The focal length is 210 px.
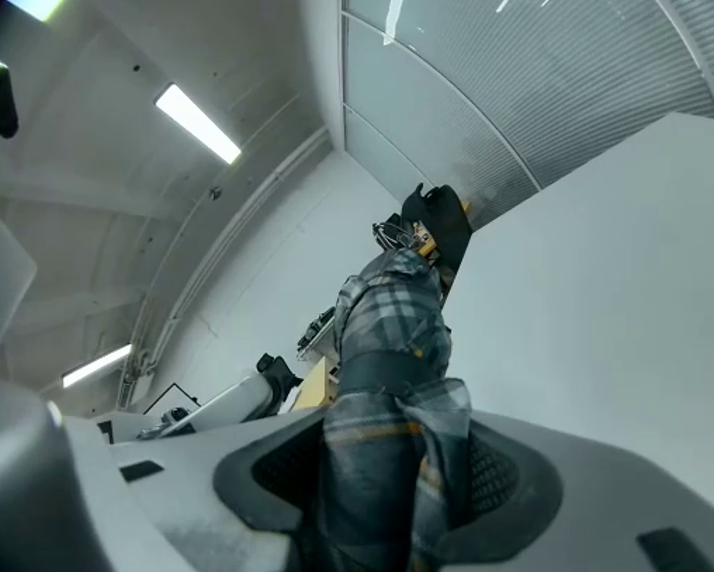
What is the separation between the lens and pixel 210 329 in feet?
10.85

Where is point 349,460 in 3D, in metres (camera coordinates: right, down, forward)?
(-0.005, 0.067, 0.068)

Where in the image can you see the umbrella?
(394, 342)

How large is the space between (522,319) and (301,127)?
12.325 ft

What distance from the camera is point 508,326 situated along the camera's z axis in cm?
36.1

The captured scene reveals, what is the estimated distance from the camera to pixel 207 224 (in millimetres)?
2973

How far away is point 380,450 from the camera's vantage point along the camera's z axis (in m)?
0.07

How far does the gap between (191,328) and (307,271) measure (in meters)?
2.37

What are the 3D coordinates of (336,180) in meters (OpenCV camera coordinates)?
(-0.339, -1.610, 3.116)

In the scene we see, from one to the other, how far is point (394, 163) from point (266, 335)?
3.03 meters

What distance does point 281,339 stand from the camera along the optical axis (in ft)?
10.71

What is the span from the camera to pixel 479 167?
1295 millimetres

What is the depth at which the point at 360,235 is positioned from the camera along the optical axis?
3.15 meters

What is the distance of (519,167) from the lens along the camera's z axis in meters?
1.00

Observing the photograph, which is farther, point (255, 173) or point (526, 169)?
point (255, 173)

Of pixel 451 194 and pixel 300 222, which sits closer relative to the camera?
pixel 451 194

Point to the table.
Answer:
(643, 311)

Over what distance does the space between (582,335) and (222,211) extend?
388.7 centimetres

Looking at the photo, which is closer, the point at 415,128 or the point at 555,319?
the point at 555,319
